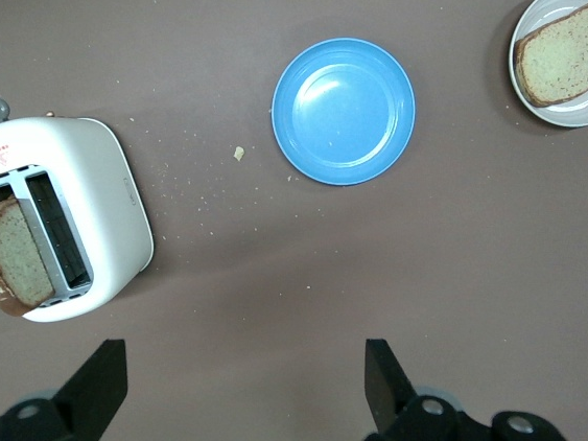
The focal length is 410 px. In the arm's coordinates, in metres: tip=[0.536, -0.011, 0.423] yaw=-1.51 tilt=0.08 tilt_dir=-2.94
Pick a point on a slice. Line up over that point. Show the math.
Slice: pixel (1, 248)
Where the gripper would land: (262, 188)
Gap right in the image ≈ -0.241 m
Gap up in the image ≈ -0.018 m
Image right, in the arm's axes = (cos(yaw), sin(yaw)) = (cos(-1.51), sin(-1.51)) = (0.061, -0.998)
Image up, in the arm's axes = (-sin(yaw), cos(yaw)) = (0.998, 0.061)
Move = gap right · image right + gap up · image up = -0.241 · (0.061, -0.998) + (-0.018) · (0.998, 0.061) = (-0.033, 0.239) m
New position = tip + move = (0.536, -0.011) + (-0.033, 0.239) = (0.503, 0.228) m
Length of the move = √((-0.033)² + 0.239²) = 0.241 m
Already lined up (within 0.02 m)? 0.241 ≥ 0.02, so no
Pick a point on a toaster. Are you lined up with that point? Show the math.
Toaster: pixel (64, 166)
Where the gripper would land: (262, 188)
Gap right in the image ≈ -0.203 m
Gap up in the image ≈ 0.051 m
Image right, in the arm's axes = (cos(yaw), sin(yaw)) = (cos(-1.51), sin(-1.51)) = (0.061, -0.998)
Image up, in the arm's axes = (-sin(yaw), cos(yaw)) = (0.998, 0.061)
Move = gap right · image right + gap up · image up = -0.203 · (0.061, -0.998) + 0.051 · (0.998, 0.061) = (0.039, 0.206) m
New position = tip + move = (0.536, -0.011) + (0.039, 0.206) = (0.575, 0.195) m
Length of the move = √(0.039² + 0.206²) = 0.210 m
Lined up (within 0.02 m)? 0.210 ≥ 0.02, so no
